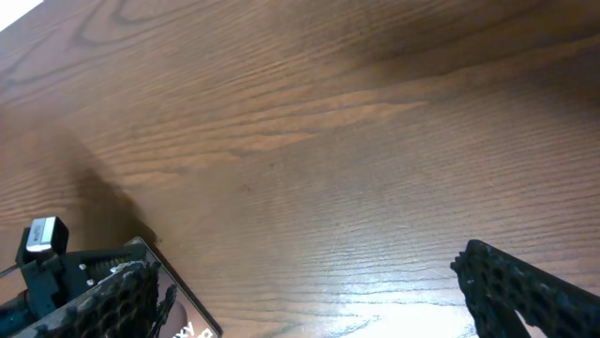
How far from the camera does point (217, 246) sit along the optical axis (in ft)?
1.128

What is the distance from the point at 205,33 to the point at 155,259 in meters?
0.281

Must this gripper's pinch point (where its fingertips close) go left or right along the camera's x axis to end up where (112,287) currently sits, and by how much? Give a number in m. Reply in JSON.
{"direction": "left", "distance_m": 0.046}

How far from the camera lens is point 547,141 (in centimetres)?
23.5

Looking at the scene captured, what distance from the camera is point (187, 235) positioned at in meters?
0.360

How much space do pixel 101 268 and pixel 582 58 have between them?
0.487m

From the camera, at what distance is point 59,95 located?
1.523 ft

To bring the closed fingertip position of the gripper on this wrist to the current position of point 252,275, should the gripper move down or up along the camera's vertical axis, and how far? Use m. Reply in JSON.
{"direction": "down", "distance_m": 0.081}

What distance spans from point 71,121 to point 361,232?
1.475ft

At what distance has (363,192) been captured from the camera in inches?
11.27

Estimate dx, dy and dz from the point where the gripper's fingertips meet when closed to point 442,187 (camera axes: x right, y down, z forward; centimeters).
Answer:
(12.6, -1.8, 16.6)

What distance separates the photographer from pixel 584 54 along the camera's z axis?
23.0 centimetres

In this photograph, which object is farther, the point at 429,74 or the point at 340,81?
the point at 340,81

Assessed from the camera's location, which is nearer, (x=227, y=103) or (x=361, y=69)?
(x=361, y=69)

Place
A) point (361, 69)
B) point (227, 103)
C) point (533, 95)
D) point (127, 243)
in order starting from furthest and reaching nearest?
point (127, 243)
point (227, 103)
point (361, 69)
point (533, 95)

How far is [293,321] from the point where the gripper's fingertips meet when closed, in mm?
243

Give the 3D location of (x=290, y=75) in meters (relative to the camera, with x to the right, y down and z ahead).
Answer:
(-0.008, -0.097, 0.320)

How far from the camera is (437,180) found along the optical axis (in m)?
0.263

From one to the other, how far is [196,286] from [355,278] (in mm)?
188

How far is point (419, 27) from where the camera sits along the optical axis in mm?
275

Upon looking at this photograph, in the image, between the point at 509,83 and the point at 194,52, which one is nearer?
the point at 509,83

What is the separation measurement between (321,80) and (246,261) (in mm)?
207

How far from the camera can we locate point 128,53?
412 millimetres

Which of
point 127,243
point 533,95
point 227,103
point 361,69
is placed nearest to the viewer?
point 533,95

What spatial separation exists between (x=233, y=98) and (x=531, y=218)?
0.302m

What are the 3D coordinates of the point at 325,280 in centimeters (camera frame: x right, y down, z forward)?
(2.8, 10.9, 29.5)

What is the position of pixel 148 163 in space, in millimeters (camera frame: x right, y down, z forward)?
(-191, -5, 389)
